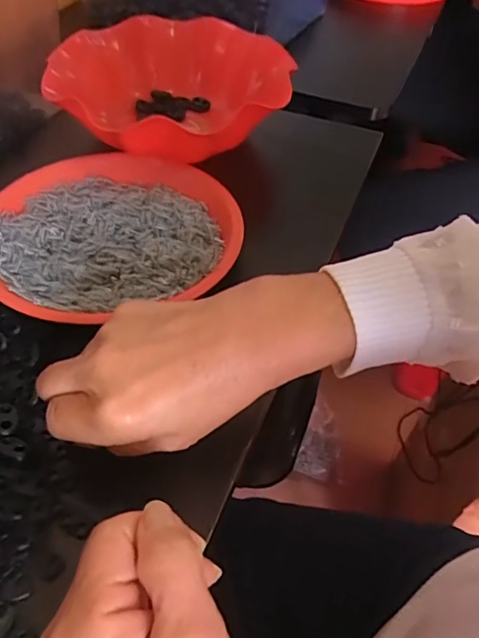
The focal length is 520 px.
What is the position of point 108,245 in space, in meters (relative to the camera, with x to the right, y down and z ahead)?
(-0.099, -0.056, 0.397)

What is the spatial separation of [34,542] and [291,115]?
18.31 inches

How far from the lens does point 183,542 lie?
0.644 feet

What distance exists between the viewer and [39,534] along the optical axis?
0.27m

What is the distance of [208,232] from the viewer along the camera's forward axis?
39.5cm

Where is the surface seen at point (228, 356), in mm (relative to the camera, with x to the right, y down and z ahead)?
(-5, 18, 254)

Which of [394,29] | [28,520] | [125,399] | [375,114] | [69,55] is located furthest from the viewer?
[394,29]

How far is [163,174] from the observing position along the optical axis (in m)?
0.45

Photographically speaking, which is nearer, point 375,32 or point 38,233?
point 38,233

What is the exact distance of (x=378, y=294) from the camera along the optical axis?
0.26m

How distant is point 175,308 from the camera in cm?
27.2

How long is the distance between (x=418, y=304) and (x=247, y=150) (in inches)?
13.54

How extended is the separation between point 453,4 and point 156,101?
59.9 centimetres

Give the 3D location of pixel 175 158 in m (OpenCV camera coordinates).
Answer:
(-0.054, -0.136, 0.448)

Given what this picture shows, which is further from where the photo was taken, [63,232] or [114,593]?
[63,232]

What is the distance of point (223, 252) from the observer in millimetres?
379

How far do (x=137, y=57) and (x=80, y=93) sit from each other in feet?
0.25

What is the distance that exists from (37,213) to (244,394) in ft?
0.83

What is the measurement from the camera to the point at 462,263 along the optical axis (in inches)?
10.10

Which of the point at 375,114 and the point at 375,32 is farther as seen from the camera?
the point at 375,32

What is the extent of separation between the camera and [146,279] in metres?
0.37

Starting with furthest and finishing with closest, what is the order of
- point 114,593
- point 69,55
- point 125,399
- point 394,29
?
point 394,29 → point 69,55 → point 125,399 → point 114,593

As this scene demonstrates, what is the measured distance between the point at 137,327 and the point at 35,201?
0.718ft
